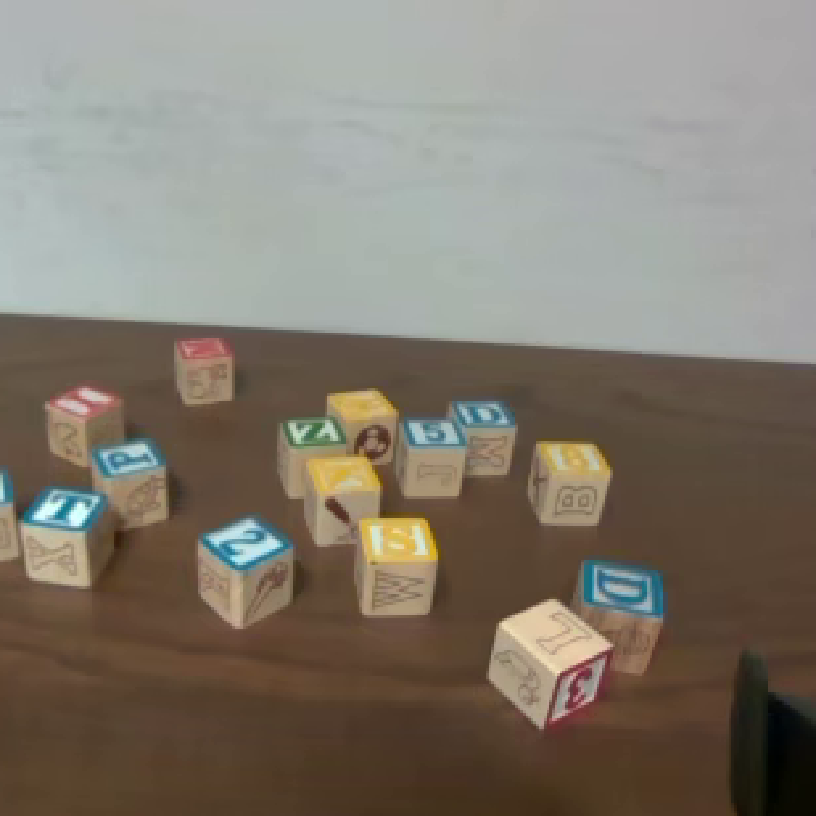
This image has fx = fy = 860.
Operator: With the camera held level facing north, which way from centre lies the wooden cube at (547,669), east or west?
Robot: east
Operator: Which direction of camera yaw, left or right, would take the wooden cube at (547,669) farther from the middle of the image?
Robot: left
